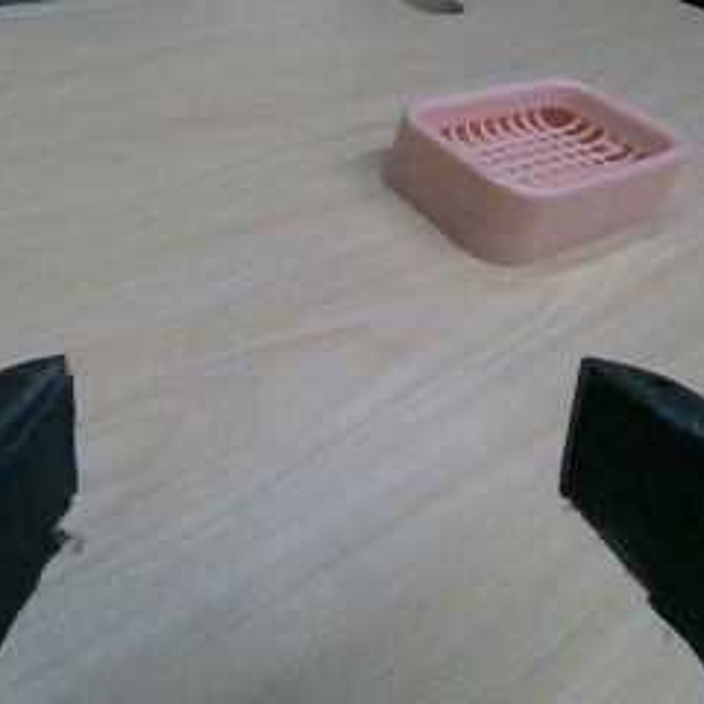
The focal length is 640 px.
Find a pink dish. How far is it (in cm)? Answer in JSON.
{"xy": [576, 186], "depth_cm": 24.8}
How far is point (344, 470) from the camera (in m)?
0.189
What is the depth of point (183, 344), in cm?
21.7
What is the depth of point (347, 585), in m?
0.165
